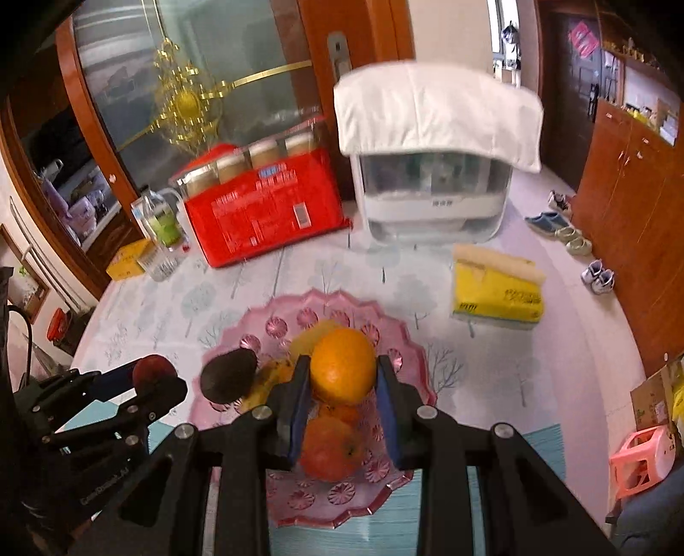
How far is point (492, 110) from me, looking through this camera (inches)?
9.3
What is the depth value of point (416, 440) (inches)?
2.7
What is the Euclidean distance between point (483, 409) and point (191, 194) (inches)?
22.8
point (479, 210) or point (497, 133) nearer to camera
point (497, 133)
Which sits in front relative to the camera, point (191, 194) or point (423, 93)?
point (423, 93)
